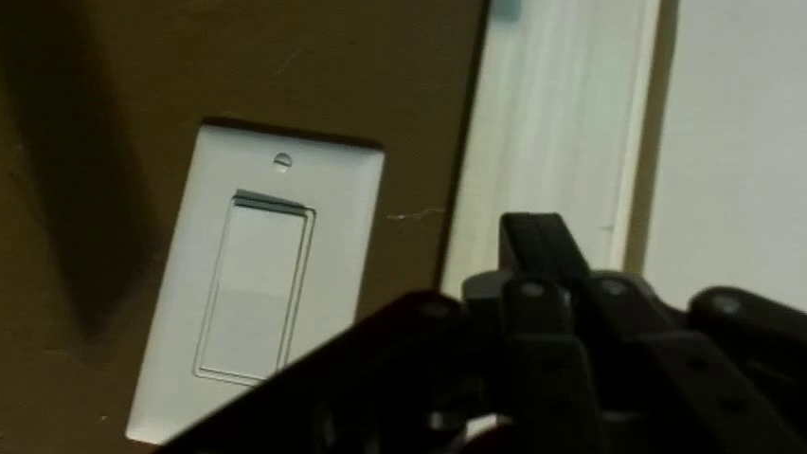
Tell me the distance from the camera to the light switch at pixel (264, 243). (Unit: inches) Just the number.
10.5
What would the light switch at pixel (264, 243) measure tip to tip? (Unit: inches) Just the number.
2.7
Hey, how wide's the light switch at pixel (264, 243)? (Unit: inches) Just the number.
1.3
